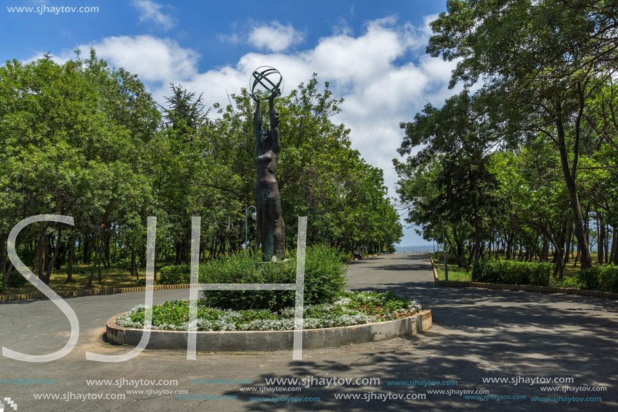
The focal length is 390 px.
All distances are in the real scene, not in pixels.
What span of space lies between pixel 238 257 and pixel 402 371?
5149mm

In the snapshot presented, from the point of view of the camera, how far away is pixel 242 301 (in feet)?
26.9

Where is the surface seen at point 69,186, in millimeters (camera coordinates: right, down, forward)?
(-9158, -748, 14797)

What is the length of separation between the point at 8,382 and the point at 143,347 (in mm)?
1985

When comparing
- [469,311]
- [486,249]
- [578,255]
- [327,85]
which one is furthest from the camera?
[486,249]

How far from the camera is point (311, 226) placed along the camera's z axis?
85.8 feet

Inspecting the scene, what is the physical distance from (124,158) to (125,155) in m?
0.17

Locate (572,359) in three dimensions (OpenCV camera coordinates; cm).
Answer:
(387, 226, 568)

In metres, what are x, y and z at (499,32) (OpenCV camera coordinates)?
(5.08, -4.61, 10.29)

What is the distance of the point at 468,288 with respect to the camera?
55.0ft

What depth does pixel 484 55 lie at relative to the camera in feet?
38.4

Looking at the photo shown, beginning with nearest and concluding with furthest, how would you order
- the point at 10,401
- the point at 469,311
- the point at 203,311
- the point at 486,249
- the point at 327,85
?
the point at 10,401, the point at 203,311, the point at 469,311, the point at 327,85, the point at 486,249

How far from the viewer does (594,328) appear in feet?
26.0

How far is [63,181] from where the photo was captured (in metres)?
14.1

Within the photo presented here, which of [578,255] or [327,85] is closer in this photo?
[327,85]

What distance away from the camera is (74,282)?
69.6 ft

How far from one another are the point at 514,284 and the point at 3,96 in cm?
2260

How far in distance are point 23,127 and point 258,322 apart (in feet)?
45.7

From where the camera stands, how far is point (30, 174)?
44.1 feet

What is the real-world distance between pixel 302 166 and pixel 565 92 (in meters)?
10.7

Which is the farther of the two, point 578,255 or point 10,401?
point 578,255

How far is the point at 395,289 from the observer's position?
52.1 ft

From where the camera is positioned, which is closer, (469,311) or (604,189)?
(469,311)
